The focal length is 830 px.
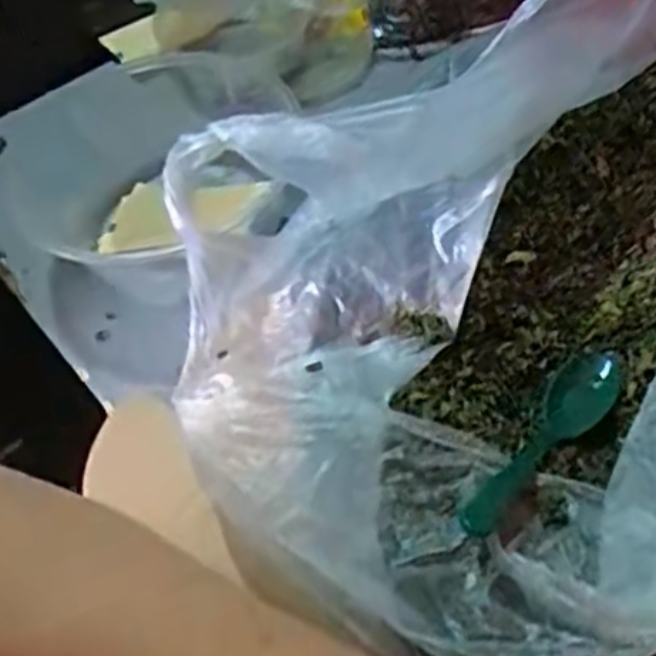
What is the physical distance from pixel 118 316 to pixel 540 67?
0.964 ft

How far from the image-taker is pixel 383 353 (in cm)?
42.7

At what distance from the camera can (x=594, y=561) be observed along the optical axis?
1.103 feet

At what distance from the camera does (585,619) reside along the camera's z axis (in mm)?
321

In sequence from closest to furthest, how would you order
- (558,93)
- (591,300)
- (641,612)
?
1. (641,612)
2. (558,93)
3. (591,300)

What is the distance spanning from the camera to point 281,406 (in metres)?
0.397

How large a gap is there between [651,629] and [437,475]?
10.5 centimetres

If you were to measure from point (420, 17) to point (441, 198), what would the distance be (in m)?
0.268

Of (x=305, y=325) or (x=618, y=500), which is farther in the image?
(x=305, y=325)

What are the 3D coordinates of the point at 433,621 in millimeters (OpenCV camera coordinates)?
(42, 112, 338)

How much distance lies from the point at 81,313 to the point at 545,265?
281 mm

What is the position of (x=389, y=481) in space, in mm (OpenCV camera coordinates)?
(28, 66, 372)

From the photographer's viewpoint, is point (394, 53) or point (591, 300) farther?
point (394, 53)

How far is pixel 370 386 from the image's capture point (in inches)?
15.83

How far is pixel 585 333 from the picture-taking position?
0.453m

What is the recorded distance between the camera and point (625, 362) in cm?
42.7

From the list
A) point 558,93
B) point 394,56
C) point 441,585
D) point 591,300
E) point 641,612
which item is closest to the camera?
point 641,612

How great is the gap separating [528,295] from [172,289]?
218 millimetres

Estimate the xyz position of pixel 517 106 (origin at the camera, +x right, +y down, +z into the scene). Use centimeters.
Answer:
(9.7, -11.4, 41.1)

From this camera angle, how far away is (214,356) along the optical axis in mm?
450

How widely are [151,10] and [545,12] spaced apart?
357 mm

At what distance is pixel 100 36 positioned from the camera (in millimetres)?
662

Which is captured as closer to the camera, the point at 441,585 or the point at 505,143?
the point at 441,585
